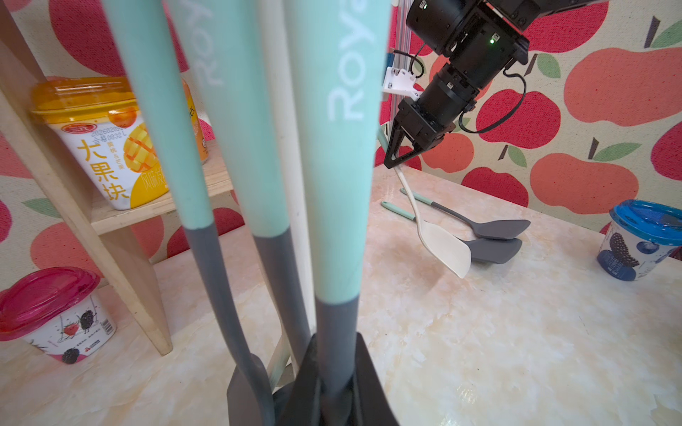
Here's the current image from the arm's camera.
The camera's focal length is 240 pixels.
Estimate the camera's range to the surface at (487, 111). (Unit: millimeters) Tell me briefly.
The surface at (487, 111) lies at roughly 655 mm from the camera.

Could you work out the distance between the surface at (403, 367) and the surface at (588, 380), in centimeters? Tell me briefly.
From the surface at (403, 367) to the surface at (588, 380) it is 22.9 cm.

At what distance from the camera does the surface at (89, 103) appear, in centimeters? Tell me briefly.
The z-distance from the camera to the surface at (89, 103) is 20.8 cm.

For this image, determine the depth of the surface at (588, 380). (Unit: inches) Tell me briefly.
The camera sees the surface at (588, 380) at a depth of 11.8 in.

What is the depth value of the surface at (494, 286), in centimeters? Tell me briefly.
Seen from the camera, the surface at (494, 286) lies at a depth of 41.7 cm.

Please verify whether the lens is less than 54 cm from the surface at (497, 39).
yes

